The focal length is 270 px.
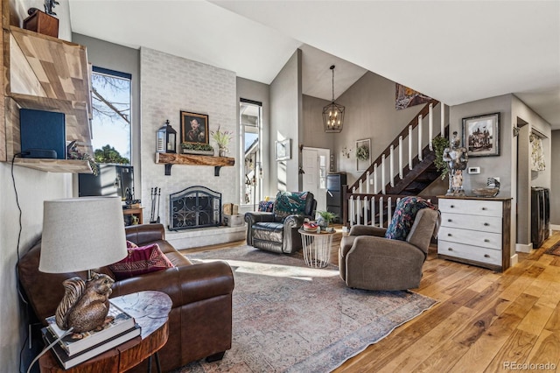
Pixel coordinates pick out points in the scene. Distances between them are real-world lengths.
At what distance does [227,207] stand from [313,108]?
4.02 m

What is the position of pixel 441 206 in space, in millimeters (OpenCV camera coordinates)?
(2388, 291, 3963)

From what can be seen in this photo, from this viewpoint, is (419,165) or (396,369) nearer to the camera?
(396,369)

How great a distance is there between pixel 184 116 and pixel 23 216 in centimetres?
420

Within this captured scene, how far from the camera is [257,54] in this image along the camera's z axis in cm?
566

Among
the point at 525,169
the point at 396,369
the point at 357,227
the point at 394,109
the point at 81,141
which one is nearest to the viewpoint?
the point at 396,369

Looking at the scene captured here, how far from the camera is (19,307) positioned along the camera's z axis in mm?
1225

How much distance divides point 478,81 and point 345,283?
2942 millimetres

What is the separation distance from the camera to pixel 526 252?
431 cm

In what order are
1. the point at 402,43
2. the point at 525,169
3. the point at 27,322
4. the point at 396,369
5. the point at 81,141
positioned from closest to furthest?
the point at 27,322
the point at 396,369
the point at 81,141
the point at 402,43
the point at 525,169

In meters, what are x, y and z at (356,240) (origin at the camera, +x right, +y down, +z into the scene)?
(0.77, 0.54, 2.71)

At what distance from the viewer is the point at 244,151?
631 cm

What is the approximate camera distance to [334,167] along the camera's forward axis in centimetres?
803

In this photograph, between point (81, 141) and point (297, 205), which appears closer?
point (81, 141)

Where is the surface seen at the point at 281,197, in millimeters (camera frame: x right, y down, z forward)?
(23, 192, 4695)

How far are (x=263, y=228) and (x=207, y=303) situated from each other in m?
2.59

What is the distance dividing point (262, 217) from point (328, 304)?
2.21m

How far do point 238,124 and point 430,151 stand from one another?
3957 mm

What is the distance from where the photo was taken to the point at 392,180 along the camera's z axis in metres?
5.29

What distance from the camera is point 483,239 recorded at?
3553mm

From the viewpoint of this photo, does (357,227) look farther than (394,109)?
No

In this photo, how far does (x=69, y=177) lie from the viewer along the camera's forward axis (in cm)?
371

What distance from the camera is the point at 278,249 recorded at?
13.4 ft
